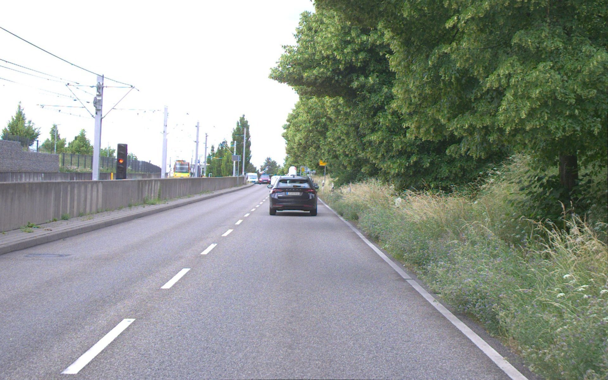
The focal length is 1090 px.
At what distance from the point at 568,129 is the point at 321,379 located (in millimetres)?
6910

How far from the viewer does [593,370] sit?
21.2 ft

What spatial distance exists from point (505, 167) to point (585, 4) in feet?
49.6

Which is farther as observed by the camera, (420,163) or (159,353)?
(420,163)

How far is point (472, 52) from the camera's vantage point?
15021 millimetres

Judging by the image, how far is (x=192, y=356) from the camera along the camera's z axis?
29.7 ft

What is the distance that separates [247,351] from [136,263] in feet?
29.6

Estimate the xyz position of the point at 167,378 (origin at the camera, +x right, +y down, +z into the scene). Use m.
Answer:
(-1.00, 1.42, 8.11)

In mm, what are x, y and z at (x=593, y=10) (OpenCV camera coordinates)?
(3827, -2286, 14226)

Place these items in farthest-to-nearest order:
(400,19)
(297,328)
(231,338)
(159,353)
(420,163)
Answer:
(420,163) > (400,19) > (297,328) > (231,338) > (159,353)

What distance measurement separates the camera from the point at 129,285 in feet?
48.6

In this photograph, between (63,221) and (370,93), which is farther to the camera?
(370,93)

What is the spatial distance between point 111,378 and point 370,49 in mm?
22449

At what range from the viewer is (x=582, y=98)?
1380 cm

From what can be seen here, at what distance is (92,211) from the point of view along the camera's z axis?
3126cm

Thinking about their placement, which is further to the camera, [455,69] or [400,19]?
[400,19]

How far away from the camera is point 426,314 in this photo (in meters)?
12.1

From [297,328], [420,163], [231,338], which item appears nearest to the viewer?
[231,338]

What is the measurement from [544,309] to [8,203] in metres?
15.7

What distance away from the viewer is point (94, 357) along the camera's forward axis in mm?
8951

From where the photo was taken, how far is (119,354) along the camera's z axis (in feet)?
29.8

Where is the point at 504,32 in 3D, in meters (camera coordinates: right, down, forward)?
(2.67, -2.02, 14.33)

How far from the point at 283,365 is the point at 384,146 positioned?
22.3 metres
